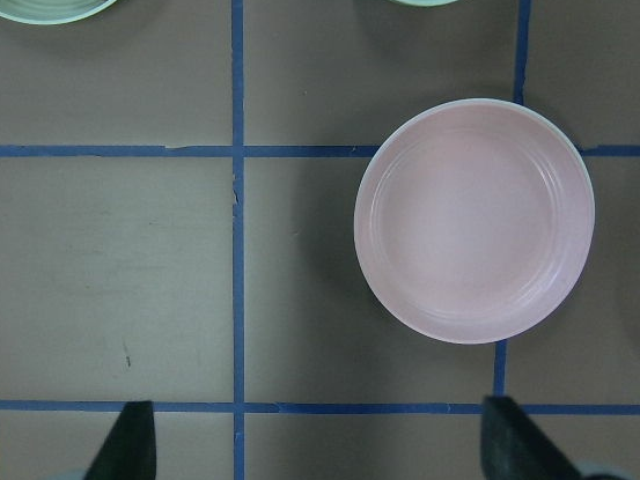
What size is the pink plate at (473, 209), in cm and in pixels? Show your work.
Real size ≈ 20.8 cm
Opposite edges: (474, 100), (474, 342)
Size in pixels = 342 − 100 = 242 px
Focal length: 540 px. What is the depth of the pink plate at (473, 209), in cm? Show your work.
Depth = focal length × real size ÷ size in pixels = 540 × 20.8 ÷ 242 = 46.4 cm
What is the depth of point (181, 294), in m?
0.49
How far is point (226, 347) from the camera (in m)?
0.50
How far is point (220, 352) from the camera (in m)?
0.50
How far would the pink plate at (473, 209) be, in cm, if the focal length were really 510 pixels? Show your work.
Depth = focal length × real size ÷ size in pixels = 510 × 20.8 ÷ 242 = 43.8 cm
